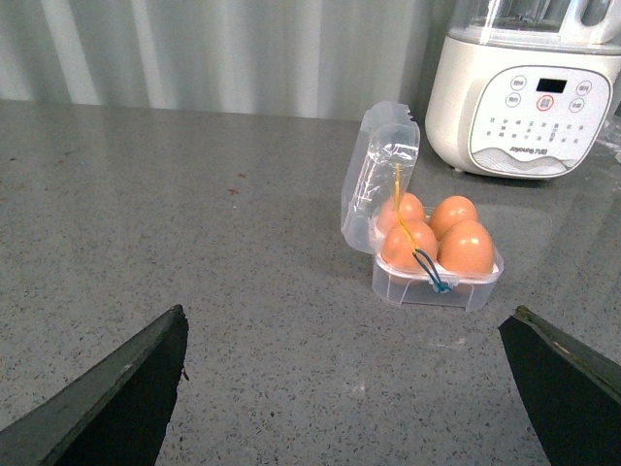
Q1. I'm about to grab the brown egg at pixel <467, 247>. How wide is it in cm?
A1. 4 centimetres

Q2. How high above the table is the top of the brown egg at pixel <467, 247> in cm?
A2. 6 centimetres

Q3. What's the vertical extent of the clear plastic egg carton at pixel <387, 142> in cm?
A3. 14 centimetres

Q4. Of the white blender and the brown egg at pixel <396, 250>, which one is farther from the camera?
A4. the white blender

